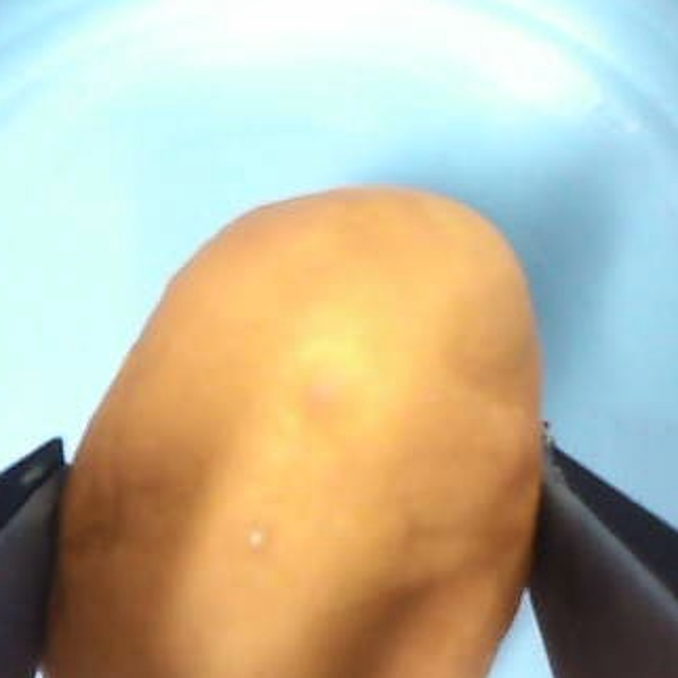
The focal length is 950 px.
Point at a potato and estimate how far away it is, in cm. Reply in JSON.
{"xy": [312, 453], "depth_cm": 9.4}
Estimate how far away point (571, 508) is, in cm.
11.1
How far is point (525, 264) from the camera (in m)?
0.166
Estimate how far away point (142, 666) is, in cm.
9.3
